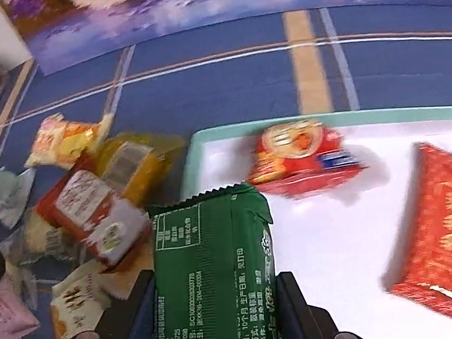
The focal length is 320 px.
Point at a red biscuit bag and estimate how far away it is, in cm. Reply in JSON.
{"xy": [301, 158], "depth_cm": 18.3}
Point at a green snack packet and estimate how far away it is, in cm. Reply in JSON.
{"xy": [217, 336], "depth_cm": 9.5}
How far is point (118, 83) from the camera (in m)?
0.351
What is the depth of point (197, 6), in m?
0.327
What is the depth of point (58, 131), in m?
0.291
